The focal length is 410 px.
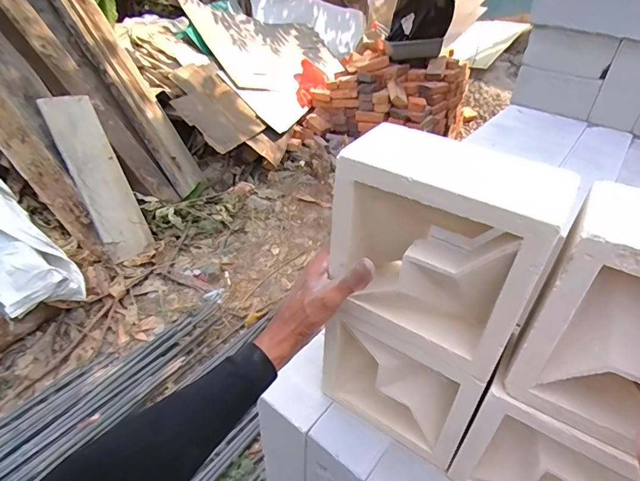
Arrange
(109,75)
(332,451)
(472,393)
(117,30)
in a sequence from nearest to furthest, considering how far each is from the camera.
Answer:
(472,393) → (332,451) → (109,75) → (117,30)

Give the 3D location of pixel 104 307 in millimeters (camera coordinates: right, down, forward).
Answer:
(-590, 183, 1135)

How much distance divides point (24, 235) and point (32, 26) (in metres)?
0.63

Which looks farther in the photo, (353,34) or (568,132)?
(353,34)

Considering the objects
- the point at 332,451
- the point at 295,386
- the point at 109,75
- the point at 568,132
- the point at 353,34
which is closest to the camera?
the point at 332,451

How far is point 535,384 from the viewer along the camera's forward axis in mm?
385

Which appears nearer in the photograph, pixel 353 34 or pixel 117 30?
pixel 117 30

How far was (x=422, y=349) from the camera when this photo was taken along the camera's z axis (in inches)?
17.95

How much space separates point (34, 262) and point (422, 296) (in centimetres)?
93.0

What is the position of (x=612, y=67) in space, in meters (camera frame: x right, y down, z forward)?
(0.621, -0.367, 0.881)

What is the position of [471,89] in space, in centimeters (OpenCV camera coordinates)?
(85.8, -85.1, 234.3)

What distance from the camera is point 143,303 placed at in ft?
3.94

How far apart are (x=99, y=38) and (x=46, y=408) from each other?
42.74 inches

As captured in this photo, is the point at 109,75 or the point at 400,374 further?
the point at 109,75

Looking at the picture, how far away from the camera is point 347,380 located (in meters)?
0.57

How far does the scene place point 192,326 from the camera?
1.13m

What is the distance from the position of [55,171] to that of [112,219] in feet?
0.66

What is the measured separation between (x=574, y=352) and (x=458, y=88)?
1.71m

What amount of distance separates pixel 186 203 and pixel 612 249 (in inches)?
53.84

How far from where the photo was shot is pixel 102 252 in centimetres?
123.4

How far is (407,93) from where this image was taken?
1739 mm

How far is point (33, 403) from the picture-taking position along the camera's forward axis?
922 mm

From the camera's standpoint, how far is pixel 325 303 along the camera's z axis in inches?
16.64
